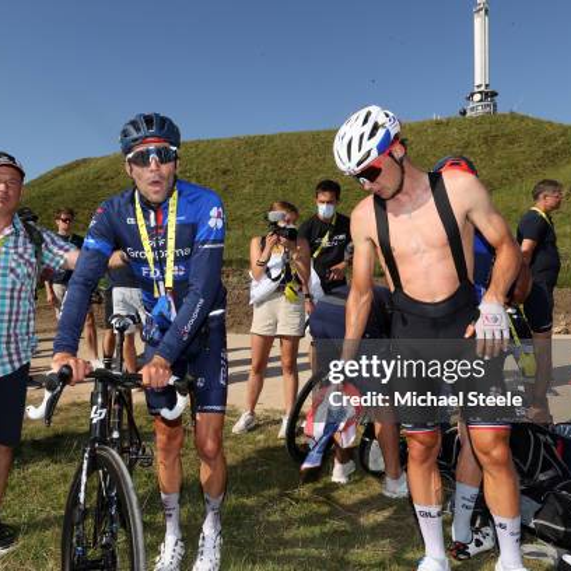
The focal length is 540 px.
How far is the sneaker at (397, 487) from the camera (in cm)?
451.2
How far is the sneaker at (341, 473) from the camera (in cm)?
484.8
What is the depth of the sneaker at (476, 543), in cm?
364.6
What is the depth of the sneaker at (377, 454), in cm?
491.0
